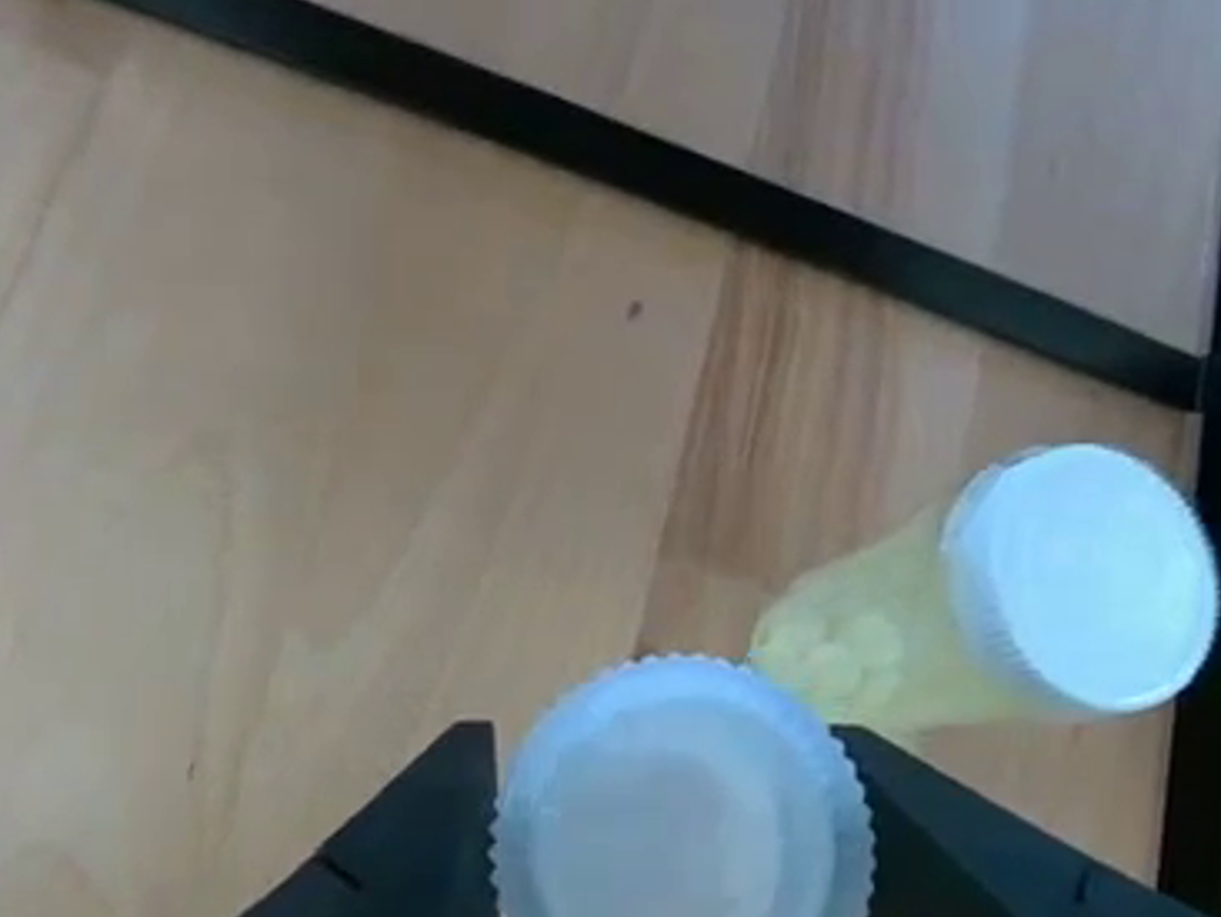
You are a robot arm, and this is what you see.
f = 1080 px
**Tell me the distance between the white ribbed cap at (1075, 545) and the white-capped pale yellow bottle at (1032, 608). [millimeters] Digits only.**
8

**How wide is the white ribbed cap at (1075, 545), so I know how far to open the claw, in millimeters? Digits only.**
26

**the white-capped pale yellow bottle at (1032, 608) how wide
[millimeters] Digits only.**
23

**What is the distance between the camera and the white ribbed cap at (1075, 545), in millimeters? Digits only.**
105

